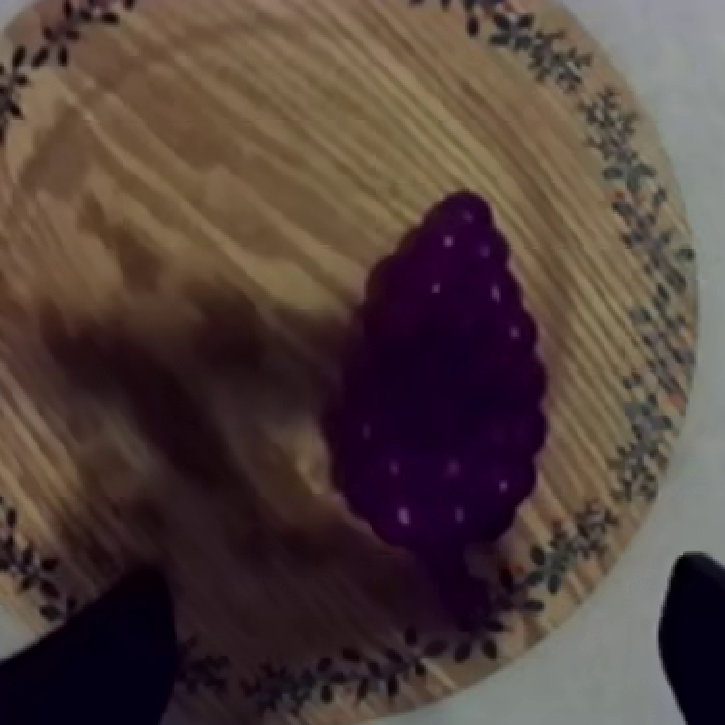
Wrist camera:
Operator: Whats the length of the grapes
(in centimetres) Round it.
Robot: 13cm.
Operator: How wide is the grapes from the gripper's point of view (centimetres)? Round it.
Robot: 8cm.
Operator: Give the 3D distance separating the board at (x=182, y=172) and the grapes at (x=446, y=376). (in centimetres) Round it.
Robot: 13cm.
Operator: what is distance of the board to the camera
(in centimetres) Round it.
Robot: 28cm.
